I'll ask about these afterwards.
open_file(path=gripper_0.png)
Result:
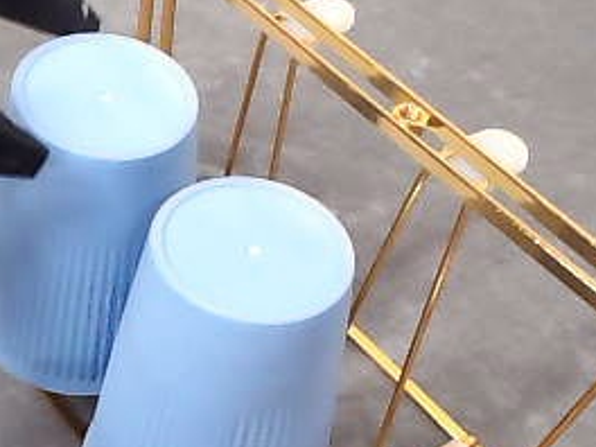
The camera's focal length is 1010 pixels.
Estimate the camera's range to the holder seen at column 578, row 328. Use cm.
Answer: 47.5 cm
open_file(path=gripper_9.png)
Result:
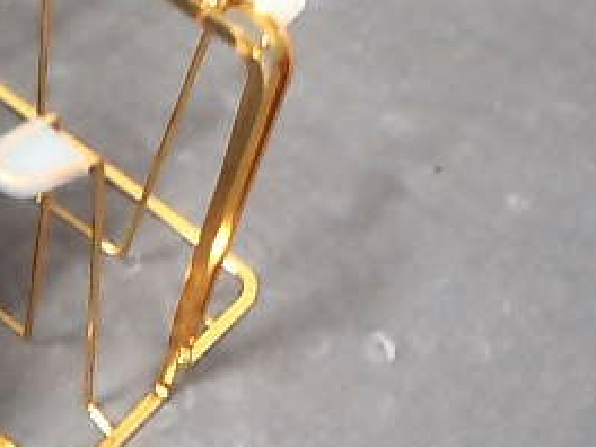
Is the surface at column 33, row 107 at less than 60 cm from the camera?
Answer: Yes
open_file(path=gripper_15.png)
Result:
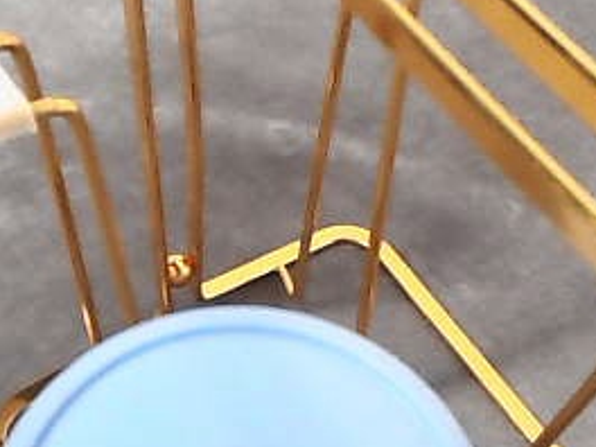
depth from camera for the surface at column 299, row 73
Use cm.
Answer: 35.6 cm
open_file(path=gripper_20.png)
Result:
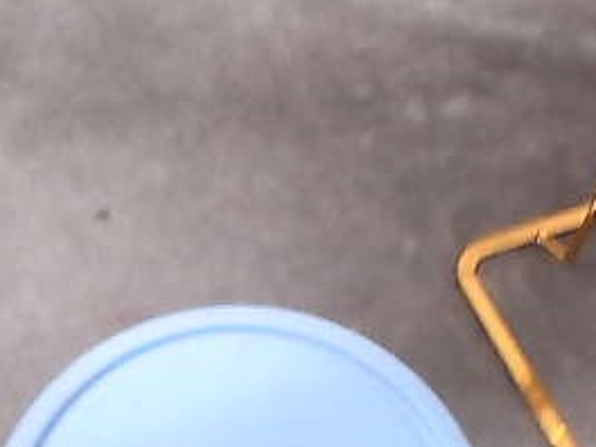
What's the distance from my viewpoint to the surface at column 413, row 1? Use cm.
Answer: 42.1 cm
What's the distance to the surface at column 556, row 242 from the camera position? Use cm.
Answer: 34.7 cm
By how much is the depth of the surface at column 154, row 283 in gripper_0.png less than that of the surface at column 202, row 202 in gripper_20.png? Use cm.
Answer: 8.7 cm
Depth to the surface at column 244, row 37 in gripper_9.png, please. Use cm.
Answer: 26.6 cm
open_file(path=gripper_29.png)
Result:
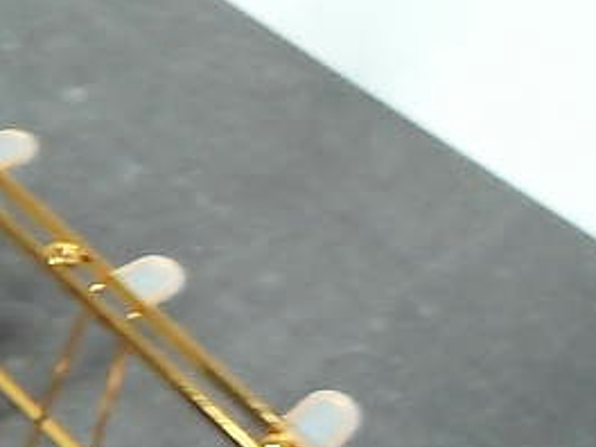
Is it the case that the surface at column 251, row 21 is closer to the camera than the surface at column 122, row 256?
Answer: No
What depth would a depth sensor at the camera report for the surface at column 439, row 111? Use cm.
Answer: 76.6 cm
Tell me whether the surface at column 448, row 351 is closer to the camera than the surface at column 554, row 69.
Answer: Yes
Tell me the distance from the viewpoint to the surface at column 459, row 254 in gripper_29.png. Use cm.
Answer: 66.5 cm
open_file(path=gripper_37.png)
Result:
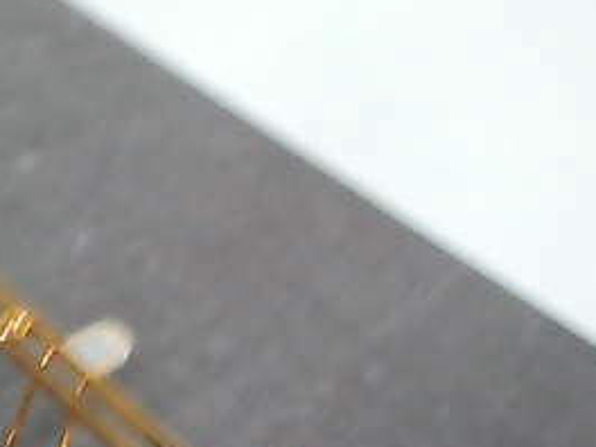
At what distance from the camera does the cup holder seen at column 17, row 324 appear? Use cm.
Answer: 31.8 cm
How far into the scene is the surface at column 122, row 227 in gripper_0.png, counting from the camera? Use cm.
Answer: 30.8 cm
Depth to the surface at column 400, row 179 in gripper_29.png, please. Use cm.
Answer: 70.9 cm
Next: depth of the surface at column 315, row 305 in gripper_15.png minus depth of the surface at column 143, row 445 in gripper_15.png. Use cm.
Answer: 18.6 cm
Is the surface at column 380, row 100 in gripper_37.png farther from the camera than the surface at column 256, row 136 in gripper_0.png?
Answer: Yes
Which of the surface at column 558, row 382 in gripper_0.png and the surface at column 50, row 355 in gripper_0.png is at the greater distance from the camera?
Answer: The surface at column 558, row 382 in gripper_0.png
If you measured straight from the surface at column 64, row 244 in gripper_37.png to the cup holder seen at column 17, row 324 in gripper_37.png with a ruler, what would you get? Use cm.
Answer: 31.4 cm
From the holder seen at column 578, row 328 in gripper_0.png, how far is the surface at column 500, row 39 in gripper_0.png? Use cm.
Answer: 22.1 cm
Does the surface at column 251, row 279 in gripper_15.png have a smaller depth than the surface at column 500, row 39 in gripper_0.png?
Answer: Yes
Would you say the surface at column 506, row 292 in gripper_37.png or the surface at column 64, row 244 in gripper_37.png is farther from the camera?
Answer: The surface at column 506, row 292 in gripper_37.png
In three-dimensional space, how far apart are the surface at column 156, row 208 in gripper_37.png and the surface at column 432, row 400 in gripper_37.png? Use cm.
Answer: 22.4 cm
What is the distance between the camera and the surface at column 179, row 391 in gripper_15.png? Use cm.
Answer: 11.6 cm
